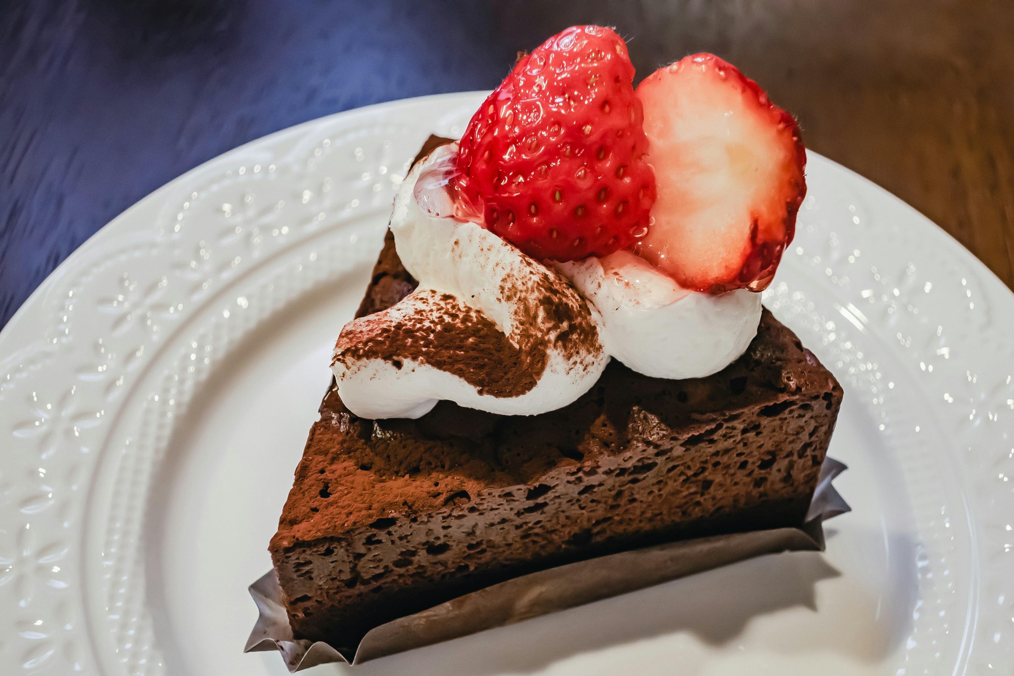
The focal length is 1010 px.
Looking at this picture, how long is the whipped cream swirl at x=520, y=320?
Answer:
about 0.059 metres
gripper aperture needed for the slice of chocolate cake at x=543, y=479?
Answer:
about 0.066 metres
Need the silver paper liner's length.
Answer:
about 0.099 metres
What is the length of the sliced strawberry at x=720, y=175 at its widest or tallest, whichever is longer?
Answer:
about 0.033 metres
